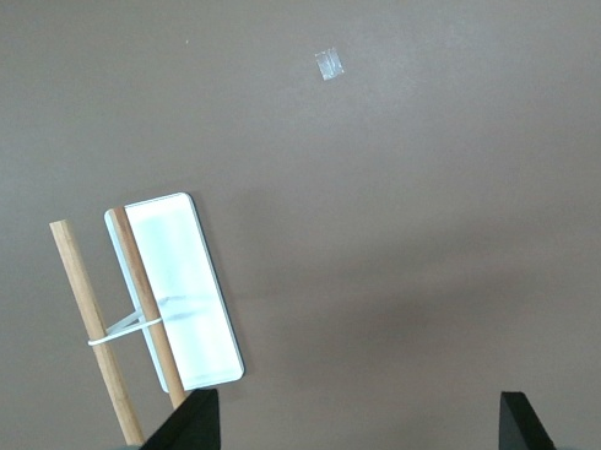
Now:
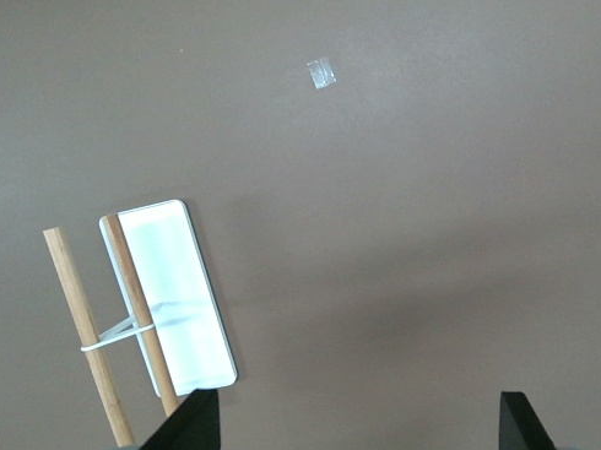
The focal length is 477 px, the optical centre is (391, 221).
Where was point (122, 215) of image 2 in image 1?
[128, 208]
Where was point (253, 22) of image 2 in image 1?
[259, 13]
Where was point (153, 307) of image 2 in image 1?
[160, 301]
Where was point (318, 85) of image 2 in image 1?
[325, 76]
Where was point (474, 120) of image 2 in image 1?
[483, 112]
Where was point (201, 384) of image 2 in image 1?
[208, 379]
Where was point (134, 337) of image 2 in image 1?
[140, 332]
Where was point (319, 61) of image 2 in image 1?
[327, 52]
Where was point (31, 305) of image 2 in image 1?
[36, 300]
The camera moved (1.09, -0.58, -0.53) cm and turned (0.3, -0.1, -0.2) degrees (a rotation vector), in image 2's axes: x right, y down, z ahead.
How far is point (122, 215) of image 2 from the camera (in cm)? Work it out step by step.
Same point in image 1: (128, 208)
Lens distortion: small
Corrected for the turn = (128, 208) rotated by (-0.3, 0.1, 0.2) degrees = (129, 210)
Parallax in x = 129 - 122 = 7 px, too small to triangulate
Depth by eye ~ 57.4 cm
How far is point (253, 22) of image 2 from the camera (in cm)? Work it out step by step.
Same point in image 1: (259, 13)
Lens distortion: small
Corrected for the turn = (259, 13) rotated by (-0.3, 0.1, 0.2) degrees = (261, 16)
Parallax in x = 261 - 253 = 8 px, too small to triangulate
Depth by eye ~ 53.6 cm
